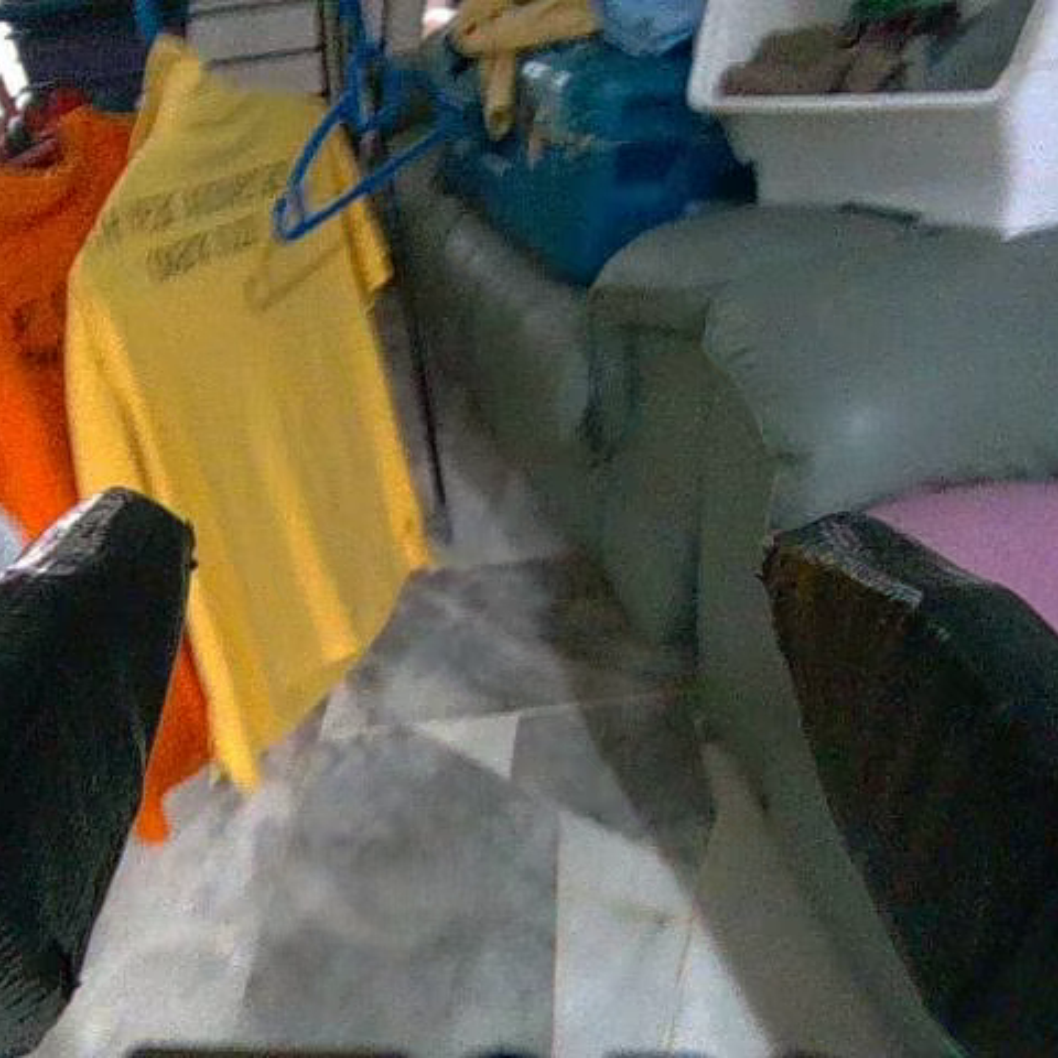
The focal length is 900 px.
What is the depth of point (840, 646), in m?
0.09
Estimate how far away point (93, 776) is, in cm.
7.2
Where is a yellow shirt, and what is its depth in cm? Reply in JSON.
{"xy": [221, 419], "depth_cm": 74.8}
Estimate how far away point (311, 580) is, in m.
0.91
